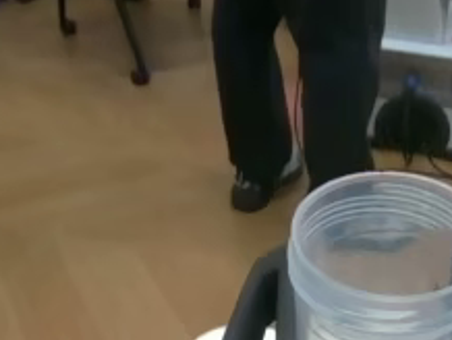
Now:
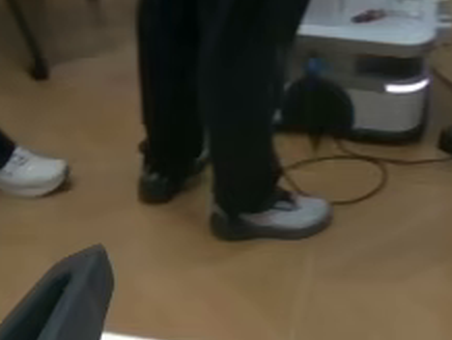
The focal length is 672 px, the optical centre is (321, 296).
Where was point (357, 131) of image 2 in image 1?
[451, 151]
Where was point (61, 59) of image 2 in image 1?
[161, 66]
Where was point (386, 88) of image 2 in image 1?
out of view
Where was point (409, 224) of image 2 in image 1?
out of view
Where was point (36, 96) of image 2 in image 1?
[136, 100]
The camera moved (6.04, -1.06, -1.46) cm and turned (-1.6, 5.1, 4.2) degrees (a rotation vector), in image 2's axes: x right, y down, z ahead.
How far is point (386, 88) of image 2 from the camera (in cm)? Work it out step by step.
Same point in image 1: out of view, so can't triangulate
Depth ≈ 175.1 cm
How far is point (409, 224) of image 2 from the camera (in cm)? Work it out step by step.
Same point in image 1: out of view, so can't triangulate
Depth ≈ 160.1 cm
